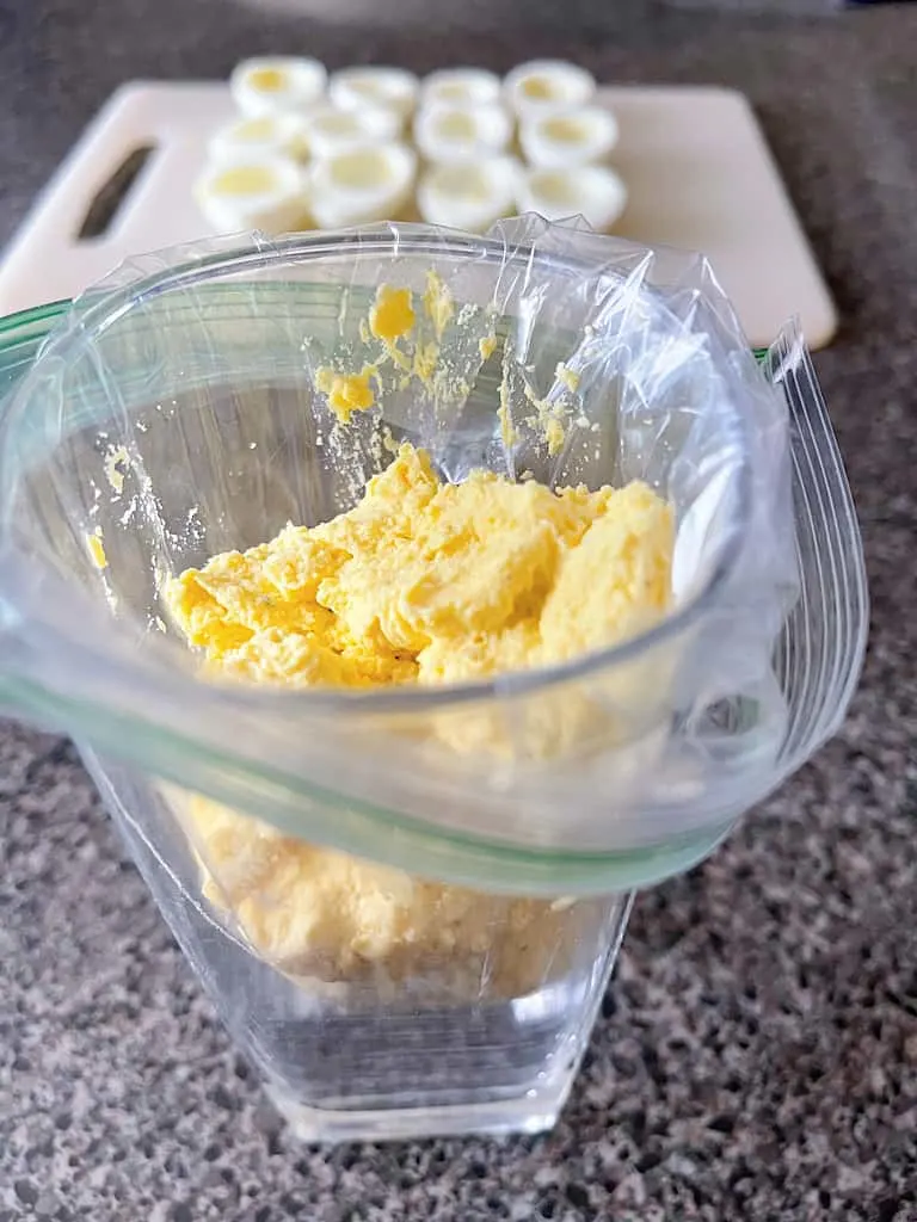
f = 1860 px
Prompt: distance camera the hard-boiled egg white half at (254, 195)
(in millimetres)
Response: 766 millimeters

Prompt: I wonder if the handle hole in cutting board at (114, 195) is further away from the camera than the spot at (745, 764). (yes/no)
Response: yes

Prompt: Which is closer to the camera if you compare the spot at (865, 989) and the spot at (619, 88)?
Response: the spot at (865, 989)

Prompt: How far off is the spot at (241, 449) from whoever took this picture in millimetres?
Response: 522 millimeters

Prompt: Distance between the handle hole in cutting board at (114, 195) and the hard-boiled egg white half at (254, 195) please
(in millimetres)
Response: 81 millimeters

Prompt: Give me the direct distance from the spot at (865, 989) to the spot at (745, 764). (in millimetres)
Response: 136 millimeters

